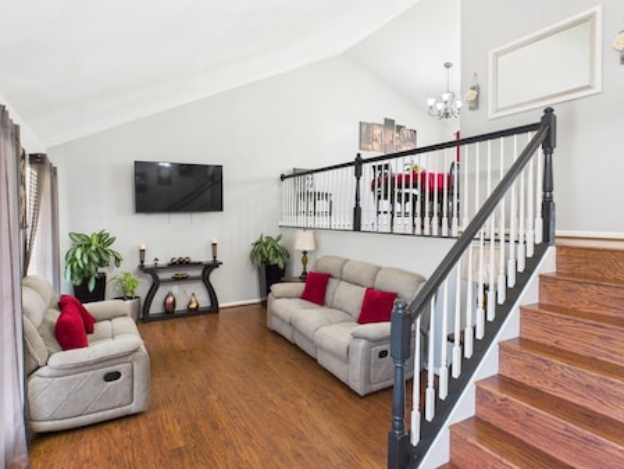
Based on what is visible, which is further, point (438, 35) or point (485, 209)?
point (438, 35)

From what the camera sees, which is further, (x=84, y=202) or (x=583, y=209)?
(x=84, y=202)

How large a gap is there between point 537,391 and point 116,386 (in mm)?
2810

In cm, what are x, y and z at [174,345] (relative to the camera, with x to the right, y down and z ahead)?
(-162, 129, 454)

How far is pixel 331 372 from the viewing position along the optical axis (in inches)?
144

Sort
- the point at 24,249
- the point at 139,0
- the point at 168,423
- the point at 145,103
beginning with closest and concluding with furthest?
the point at 139,0 → the point at 168,423 → the point at 24,249 → the point at 145,103

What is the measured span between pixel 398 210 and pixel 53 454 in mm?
3872

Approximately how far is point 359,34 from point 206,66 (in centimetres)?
263

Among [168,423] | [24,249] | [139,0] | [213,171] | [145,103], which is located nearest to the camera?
[139,0]

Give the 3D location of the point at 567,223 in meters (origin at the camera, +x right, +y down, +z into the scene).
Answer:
(2.37, -0.11, 3.50)

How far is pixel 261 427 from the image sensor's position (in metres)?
2.84

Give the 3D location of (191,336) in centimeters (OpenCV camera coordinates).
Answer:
(-154, 127, 491)

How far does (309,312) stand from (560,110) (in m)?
3.22

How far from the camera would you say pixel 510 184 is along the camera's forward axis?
92.9 inches

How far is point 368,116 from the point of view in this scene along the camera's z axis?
7703 mm

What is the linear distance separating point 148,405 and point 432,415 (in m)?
2.20

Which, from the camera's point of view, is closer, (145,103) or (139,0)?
(139,0)

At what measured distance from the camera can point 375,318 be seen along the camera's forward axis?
12.1 ft

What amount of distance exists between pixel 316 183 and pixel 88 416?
13.9 ft

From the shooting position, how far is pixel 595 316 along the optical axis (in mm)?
2169

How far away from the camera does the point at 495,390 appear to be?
2.12 m

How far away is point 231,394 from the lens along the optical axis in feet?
11.0

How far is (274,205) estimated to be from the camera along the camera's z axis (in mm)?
6702
